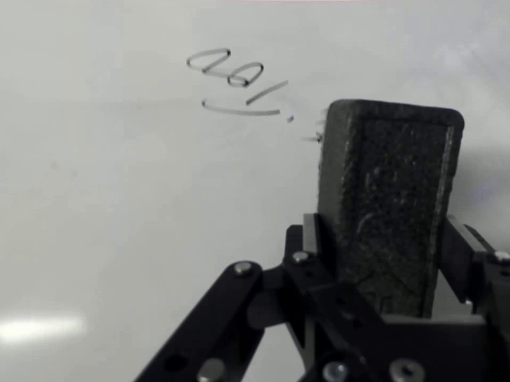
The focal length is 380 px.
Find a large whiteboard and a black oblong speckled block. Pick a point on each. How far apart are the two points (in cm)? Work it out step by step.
Large whiteboard: pixel (139, 189), depth ≈ 19.4 cm
Black oblong speckled block: pixel (389, 154), depth ≈ 14.3 cm
Gap across the image ≈ 11.6 cm
Depth gap = 19.4 - 14.3 = 5.1 cm
Distance = √(gap across the image² + depth gap²) = √(11.6² + 5.1²) = 12.7 cm
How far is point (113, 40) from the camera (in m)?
0.214
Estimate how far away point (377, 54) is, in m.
0.266
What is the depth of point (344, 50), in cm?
25.8
